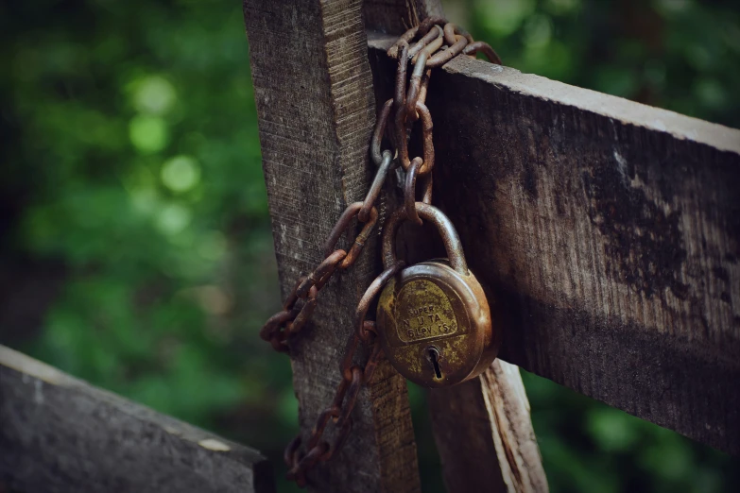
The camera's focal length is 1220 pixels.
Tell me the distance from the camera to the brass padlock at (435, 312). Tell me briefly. Around 61.3 cm.
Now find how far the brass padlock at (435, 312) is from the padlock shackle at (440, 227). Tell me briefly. Best guess: 4.3 cm.
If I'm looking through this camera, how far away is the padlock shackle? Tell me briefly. 60.8 cm.
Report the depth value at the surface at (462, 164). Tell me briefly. Maybe 62.1 cm.
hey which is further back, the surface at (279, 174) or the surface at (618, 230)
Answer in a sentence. I'd go with the surface at (279, 174).
